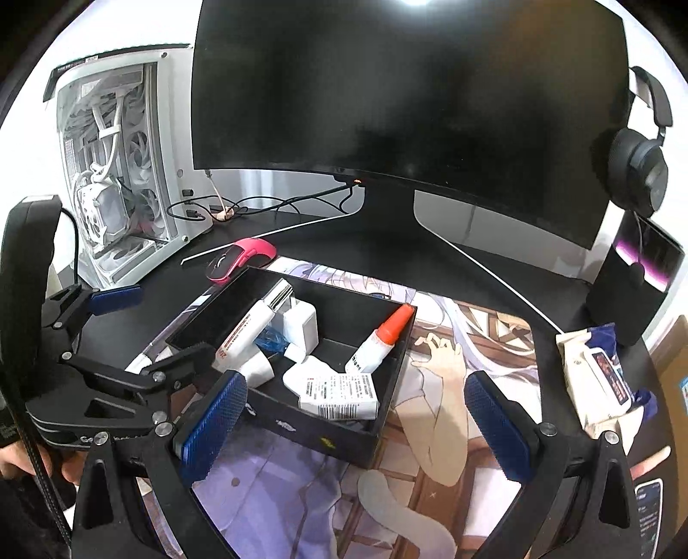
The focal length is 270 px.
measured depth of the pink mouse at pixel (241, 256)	0.340 metres.
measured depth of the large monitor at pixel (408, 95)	0.212 metres.
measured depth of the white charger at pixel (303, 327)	0.224 metres.
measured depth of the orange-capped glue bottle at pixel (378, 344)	0.212 metres.
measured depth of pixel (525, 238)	0.429 metres.
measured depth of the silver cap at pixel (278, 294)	0.209 metres.
